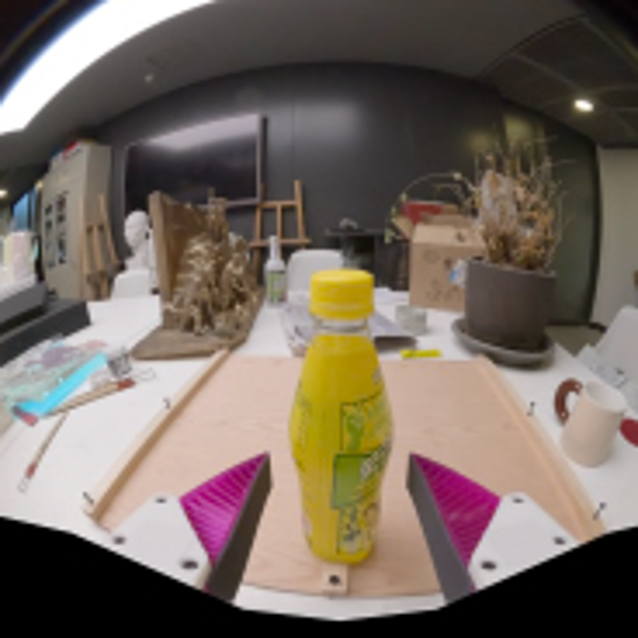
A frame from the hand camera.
<question>Which has the larger distance to the camera, the surface at (119, 462) or the surface at (289, 587)?</question>
<answer>the surface at (119, 462)</answer>
<question>Is the surface at (428, 234) less than 78 inches out from the lens? Return a boolean.</question>
<answer>true</answer>
<question>Between the surface at (511, 466) and the surface at (240, 123), how much farther out is the latter?</question>
<answer>roughly 76.0 inches</answer>
<question>Which one's nearer, the surface at (390, 480) or the surface at (299, 410)?</question>
<answer>the surface at (299, 410)</answer>
<question>Estimate how far the surface at (119, 462) lies from the surface at (240, 123) in the physical scene.</question>
<answer>roughly 108.9 inches</answer>
